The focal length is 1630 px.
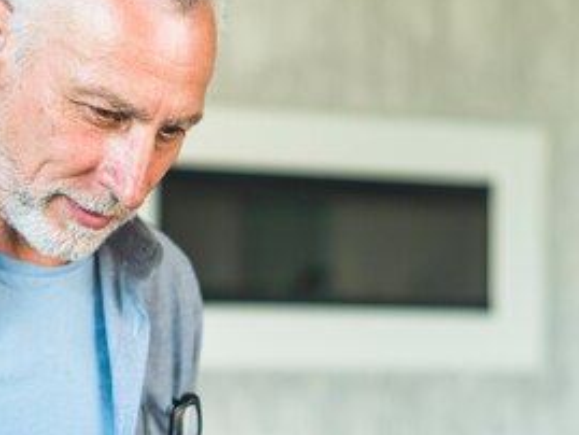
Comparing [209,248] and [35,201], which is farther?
[209,248]

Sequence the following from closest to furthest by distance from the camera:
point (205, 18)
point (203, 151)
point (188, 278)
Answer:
point (205, 18), point (188, 278), point (203, 151)

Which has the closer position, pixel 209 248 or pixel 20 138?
pixel 20 138

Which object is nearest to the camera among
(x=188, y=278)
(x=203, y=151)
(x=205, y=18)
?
(x=205, y=18)

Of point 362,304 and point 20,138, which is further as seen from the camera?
point 362,304

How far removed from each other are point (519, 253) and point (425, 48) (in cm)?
71

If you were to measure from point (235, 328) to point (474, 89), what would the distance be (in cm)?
111

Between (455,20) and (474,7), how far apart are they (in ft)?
0.27

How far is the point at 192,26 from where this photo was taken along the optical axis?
1.34 m

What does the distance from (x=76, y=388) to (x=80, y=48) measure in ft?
1.04

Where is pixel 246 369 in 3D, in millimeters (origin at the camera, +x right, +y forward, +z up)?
(-129, 4887, -457)

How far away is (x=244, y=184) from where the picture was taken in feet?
16.0

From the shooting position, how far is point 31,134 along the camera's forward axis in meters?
1.38

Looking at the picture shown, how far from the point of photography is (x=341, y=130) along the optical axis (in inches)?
197

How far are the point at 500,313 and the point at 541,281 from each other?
0.57ft

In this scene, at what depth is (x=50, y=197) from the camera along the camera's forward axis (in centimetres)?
139

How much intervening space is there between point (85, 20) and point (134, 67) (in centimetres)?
6

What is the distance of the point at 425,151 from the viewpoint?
5111 mm

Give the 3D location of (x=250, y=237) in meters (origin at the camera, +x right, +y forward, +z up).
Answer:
(-0.12, 4.87, -0.06)

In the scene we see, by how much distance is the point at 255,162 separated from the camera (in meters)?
4.88

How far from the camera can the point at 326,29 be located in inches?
199

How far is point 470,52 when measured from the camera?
5239 millimetres

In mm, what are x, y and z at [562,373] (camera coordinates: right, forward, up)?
(883, 5311, -506)
